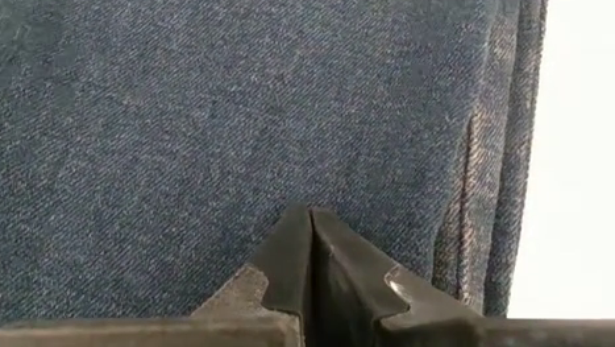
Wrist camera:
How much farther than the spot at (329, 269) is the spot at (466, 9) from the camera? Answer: The depth of the spot at (466, 9) exceeds that of the spot at (329, 269) by 4.3 cm.
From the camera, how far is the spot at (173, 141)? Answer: The spot at (173, 141) appears at a camera distance of 10.9 cm.
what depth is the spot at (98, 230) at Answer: The spot at (98, 230) is at a depth of 10.3 cm.
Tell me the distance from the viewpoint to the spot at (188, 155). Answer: The spot at (188, 155) is at a depth of 10.8 cm.
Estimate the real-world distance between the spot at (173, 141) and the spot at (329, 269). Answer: The spot at (173, 141) and the spot at (329, 269) are 5.4 cm apart.
